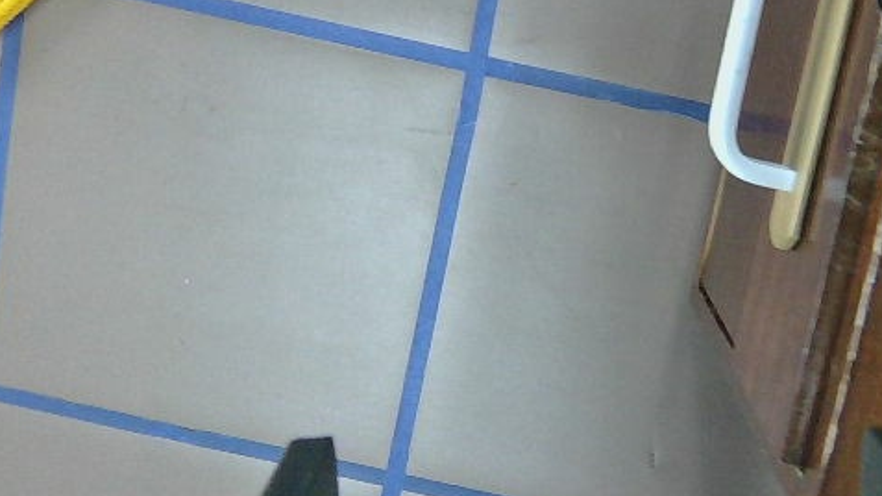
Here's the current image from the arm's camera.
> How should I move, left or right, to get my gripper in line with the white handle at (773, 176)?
Right.
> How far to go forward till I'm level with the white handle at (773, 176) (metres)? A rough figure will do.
0.13m.
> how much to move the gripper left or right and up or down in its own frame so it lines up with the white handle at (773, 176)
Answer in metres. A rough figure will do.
Right: 0.07m / up: 0.03m.
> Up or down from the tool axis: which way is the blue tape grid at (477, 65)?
Up.
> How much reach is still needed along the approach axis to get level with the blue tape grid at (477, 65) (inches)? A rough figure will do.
11in.
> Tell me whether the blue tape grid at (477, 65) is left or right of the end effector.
Left.
